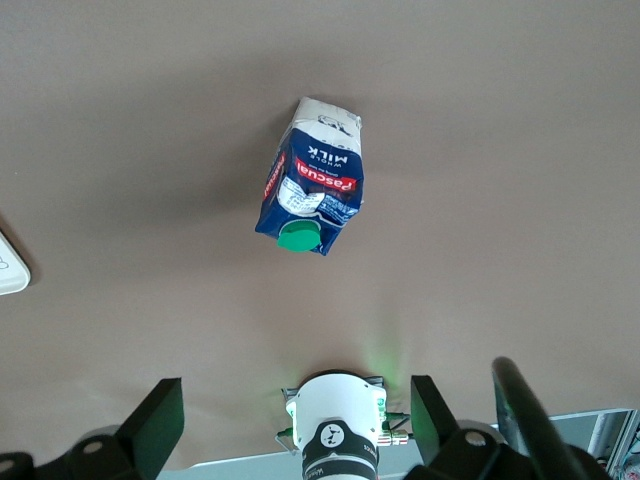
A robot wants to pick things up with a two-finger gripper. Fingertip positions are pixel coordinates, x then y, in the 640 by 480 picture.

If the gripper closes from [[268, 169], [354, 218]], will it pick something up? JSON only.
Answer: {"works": true}

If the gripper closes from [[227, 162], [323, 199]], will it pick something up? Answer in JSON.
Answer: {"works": false, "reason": "finger_hits_object"}

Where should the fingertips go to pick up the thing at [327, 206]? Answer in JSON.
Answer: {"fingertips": [[259, 177], [358, 217]]}

